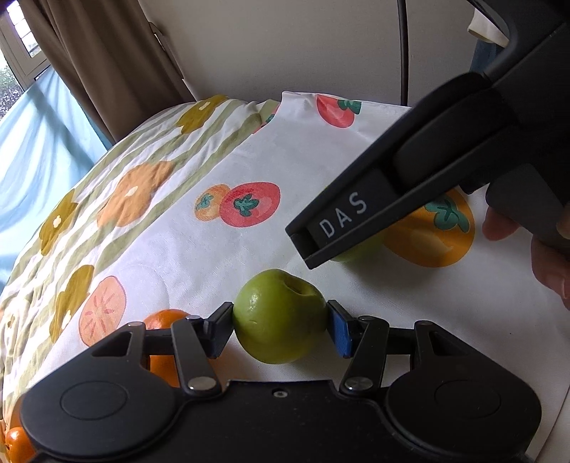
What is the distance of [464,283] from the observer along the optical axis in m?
0.15

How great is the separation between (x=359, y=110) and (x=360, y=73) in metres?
0.56

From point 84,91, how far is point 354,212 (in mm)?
1449

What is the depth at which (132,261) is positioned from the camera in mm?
253

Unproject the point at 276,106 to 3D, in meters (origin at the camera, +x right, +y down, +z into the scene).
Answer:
(-0.012, -0.382, 0.650)

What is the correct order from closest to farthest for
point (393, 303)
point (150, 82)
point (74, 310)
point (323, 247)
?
point (323, 247) < point (393, 303) < point (74, 310) < point (150, 82)

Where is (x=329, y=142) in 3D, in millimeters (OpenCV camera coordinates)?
(52, -112, 268)

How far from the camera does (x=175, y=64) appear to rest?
1.04m

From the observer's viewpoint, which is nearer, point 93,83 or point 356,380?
point 356,380

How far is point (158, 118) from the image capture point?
3.272 ft

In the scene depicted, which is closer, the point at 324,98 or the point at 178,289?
the point at 178,289

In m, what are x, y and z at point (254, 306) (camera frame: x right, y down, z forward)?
(-0.012, 0.028, 0.123)

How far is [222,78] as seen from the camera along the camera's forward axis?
988 millimetres

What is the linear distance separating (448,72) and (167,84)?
128.0 centimetres

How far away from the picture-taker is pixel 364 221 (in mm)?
71

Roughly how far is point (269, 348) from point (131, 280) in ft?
0.61

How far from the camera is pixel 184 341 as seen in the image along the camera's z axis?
86 mm

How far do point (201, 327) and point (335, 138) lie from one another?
0.24 m

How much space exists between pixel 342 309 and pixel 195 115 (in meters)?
0.95

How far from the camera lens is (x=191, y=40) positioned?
85.5cm

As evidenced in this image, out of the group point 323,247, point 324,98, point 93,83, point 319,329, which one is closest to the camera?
point 323,247

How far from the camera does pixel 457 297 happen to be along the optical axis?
0.15 metres
